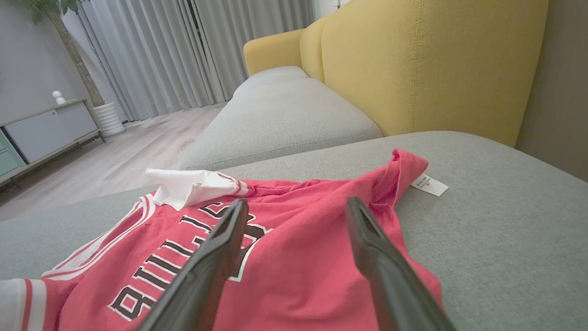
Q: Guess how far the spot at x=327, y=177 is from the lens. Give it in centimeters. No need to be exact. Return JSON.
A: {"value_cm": 34}
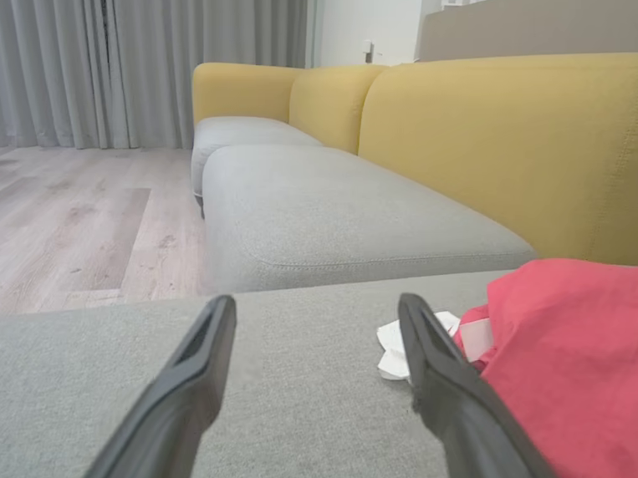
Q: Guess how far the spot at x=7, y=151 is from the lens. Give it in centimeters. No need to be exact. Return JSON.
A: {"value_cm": 289}
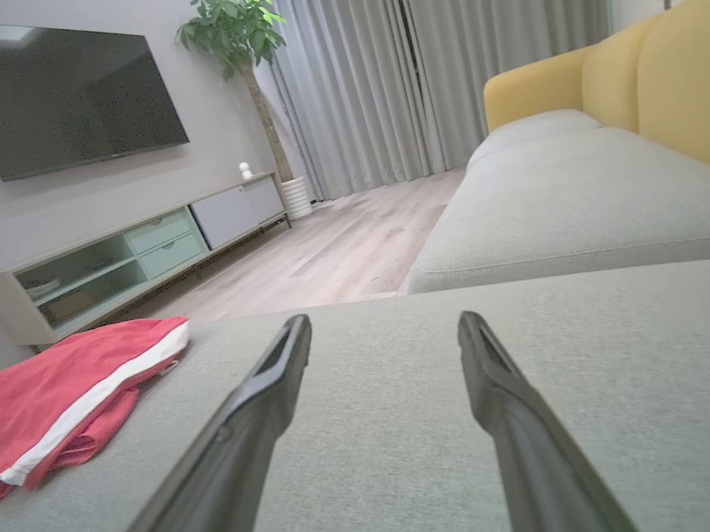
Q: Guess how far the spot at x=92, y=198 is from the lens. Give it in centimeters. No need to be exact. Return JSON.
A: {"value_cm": 219}
